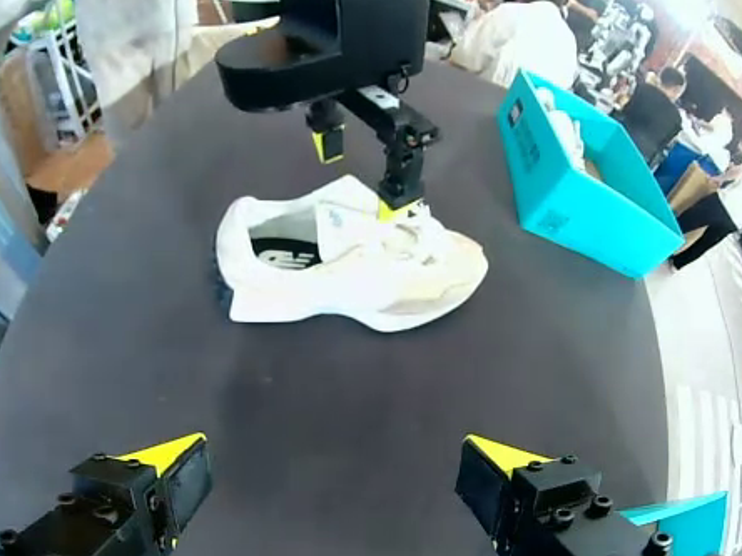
Q1. A tool is carried from the teal shoebox straight over to the insole. Does it head right or left in the picture?
A1. Left.

Q2. If you trim the photo inward from its right edge, which gets cut off first, the white shoe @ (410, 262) or the insole?
A2. The white shoe.

Q3. From the camera's view, a person staring at the white shoe hears 'look at the teal shoebox'. Which way do they turn, right or left?
A3. Right.

